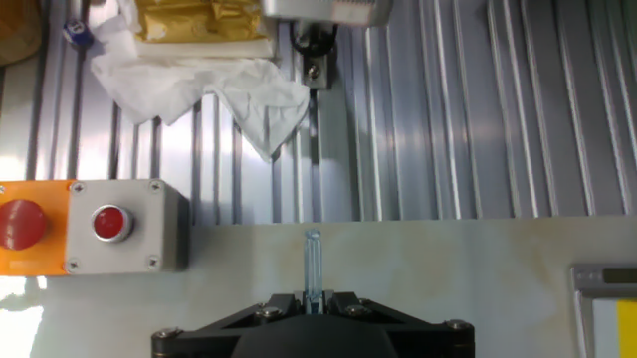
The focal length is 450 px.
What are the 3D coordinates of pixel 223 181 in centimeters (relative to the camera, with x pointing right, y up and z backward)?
(-9.8, -0.7, -45.1)

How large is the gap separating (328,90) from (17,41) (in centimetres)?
30.8

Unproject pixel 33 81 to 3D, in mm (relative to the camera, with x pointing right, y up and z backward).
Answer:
(-294, 96, -461)

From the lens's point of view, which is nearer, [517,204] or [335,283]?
[335,283]

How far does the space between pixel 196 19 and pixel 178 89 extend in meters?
0.07

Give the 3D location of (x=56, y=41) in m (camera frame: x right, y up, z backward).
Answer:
(-0.277, 0.140, -0.471)

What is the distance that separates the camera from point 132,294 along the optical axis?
1.383ft

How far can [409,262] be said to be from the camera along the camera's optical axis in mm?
441

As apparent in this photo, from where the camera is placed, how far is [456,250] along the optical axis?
44.6cm

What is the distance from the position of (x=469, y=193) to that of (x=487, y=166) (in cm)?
3.5

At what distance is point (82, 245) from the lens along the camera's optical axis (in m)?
0.35

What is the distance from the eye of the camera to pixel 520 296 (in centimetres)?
44.0

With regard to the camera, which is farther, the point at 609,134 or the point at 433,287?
the point at 609,134

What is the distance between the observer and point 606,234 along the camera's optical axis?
0.46m

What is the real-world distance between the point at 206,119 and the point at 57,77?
15.9cm

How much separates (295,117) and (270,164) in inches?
2.16

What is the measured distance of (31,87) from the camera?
46.0cm

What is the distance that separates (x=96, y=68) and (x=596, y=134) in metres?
0.53

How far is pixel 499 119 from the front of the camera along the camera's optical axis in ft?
1.57

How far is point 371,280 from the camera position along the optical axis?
0.43 m

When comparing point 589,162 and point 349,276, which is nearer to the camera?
point 349,276
